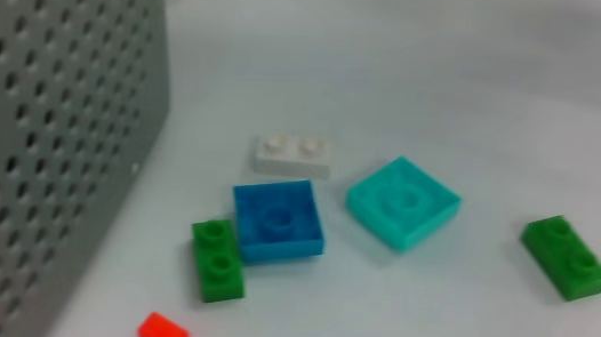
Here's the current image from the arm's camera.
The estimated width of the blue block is 32 mm.
